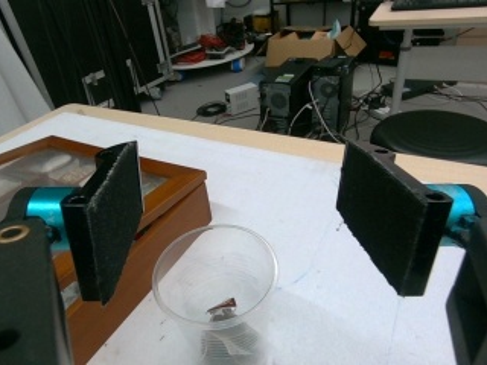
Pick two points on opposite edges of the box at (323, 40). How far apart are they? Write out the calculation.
Actual size ≈ 66.4 cm
Edges: (268, 49), (358, 36)
Size in pixels = √((358 - 268)² + (49 - 36)²) = 91 px
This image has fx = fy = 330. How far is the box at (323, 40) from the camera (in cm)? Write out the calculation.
Depth = focal length · actual size / size in pixels = 330 · 66.4 / 91 = 240.8 cm
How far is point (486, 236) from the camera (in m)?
0.063
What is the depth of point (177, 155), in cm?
47.6
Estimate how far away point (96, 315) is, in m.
0.241
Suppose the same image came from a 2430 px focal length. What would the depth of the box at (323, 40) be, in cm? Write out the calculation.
Depth = focal length · actual size / size in pixels = 2430 · 66.4 / 91 = 1773.1 cm
